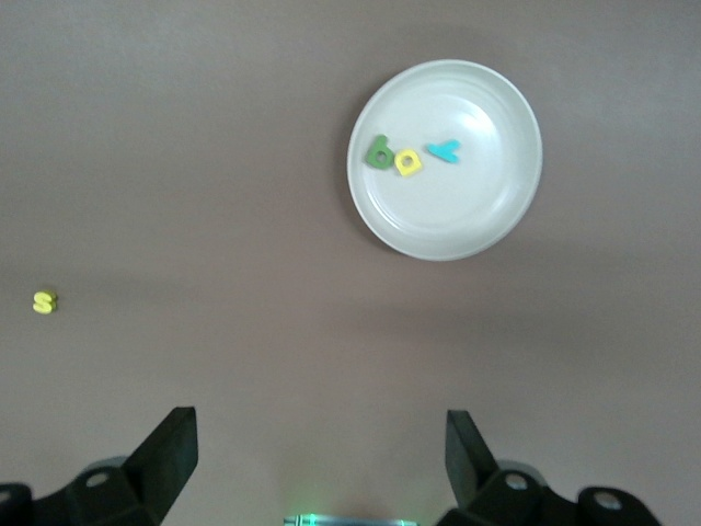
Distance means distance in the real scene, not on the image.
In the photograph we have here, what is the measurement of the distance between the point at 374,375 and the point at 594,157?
0.35m

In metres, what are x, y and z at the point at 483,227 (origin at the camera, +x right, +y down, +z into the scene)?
(0.142, -0.041, 0.463)

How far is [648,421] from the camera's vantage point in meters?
0.57

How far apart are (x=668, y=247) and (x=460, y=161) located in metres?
0.28

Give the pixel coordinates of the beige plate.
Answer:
(460, 208)

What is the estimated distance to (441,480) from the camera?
0.59 m

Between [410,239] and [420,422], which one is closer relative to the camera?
[410,239]

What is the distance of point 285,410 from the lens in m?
0.54

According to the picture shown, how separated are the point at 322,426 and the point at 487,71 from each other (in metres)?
0.45

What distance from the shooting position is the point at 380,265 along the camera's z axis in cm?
48.4

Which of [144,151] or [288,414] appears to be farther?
[288,414]

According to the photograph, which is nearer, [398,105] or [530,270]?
[398,105]

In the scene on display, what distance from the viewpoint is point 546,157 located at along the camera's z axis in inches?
17.88

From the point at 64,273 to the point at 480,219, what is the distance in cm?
46.8

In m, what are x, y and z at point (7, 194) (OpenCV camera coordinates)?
(-0.364, -0.074, 0.442)

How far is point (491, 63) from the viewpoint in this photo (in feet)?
1.39

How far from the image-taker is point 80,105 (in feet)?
1.37

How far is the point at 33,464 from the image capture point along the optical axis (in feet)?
1.80
